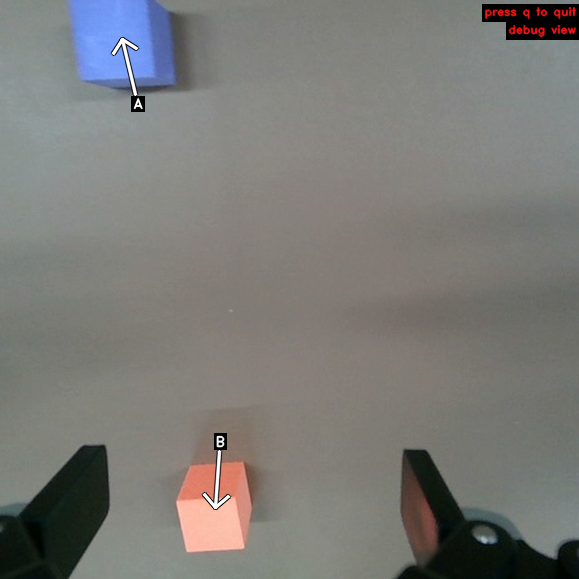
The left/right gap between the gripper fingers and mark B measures 6.2 cm left.
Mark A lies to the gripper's left.
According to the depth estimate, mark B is 49.4 cm from the camera.
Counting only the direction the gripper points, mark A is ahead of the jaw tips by 24.0 cm.
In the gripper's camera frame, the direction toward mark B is down.
